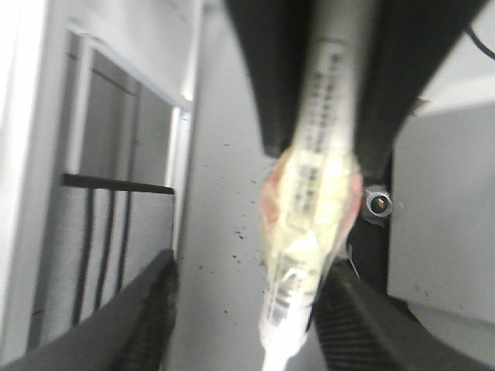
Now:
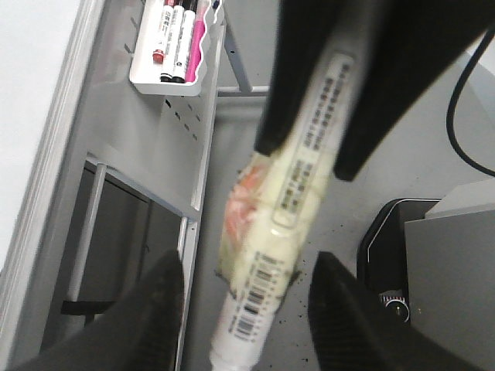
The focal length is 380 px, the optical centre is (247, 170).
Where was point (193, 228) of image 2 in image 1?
[186, 119]
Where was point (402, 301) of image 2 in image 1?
[386, 195]
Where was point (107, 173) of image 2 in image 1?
[92, 45]
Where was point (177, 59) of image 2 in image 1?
out of view
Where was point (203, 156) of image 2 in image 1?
[193, 41]
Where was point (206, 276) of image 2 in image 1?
[196, 170]
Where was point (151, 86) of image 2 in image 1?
out of view
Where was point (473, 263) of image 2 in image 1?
[460, 155]
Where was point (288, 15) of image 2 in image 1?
moved
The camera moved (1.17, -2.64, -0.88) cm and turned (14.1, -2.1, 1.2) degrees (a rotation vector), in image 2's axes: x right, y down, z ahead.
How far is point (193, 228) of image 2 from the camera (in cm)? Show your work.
Match in image 1: (186, 119)
Lens distortion: small
Without the rotation = (186, 119) rotated by (-14.1, 2.1, -1.2) degrees = (200, 214)
Shift in y = 214 - 228 = -14 px
Pixels from centre = 214 - 170 = 44 px
Depth = (focal length * move down - pixels from centre * move ahead) / shift = (380 * (-2.64) - 44 * (-0.88)) / (-14) = (-1003.2 - (-38.72)) / (-14) = -964.48 / (-14) = 68.9 cm
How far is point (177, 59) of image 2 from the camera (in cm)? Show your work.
Match in image 1: out of view, so can't triangulate
Depth by eye ~ 46.9 cm
